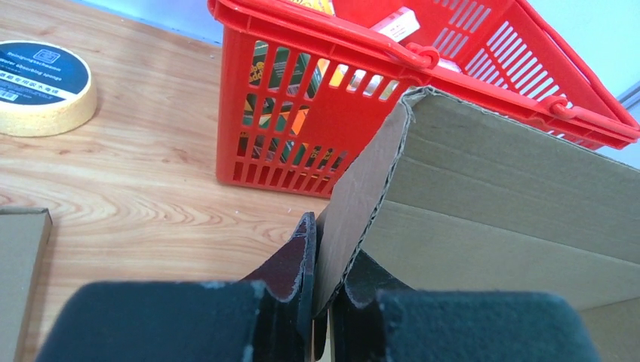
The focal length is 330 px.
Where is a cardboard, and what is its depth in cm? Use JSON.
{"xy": [25, 222], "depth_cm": 26.4}
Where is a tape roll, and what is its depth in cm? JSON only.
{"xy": [47, 87], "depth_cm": 32.7}
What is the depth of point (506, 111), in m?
0.283
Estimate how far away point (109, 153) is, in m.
0.356
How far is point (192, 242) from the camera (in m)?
0.336
